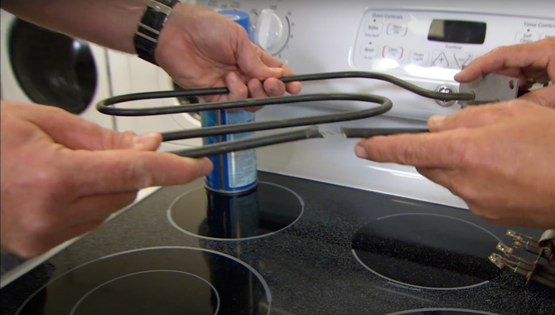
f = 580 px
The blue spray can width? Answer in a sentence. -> The blue spray can has a width of 6.6 centimeters.
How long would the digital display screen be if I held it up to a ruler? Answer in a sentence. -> Judging from the image, the digital display screen is about 6.6 centimeters long.
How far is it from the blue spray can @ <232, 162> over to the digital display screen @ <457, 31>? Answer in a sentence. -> The real-world distance between the blue spray can @ <232, 162> and the digital display screen @ <457, 31> is approximately 33.1 centimeters.
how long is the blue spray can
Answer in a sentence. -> At its longest, the blue spray can measures roughly 24.7 centimeters.
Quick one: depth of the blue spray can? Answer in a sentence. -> The estimated depth of the blue spray can from the camera is 77.7 centimeters.
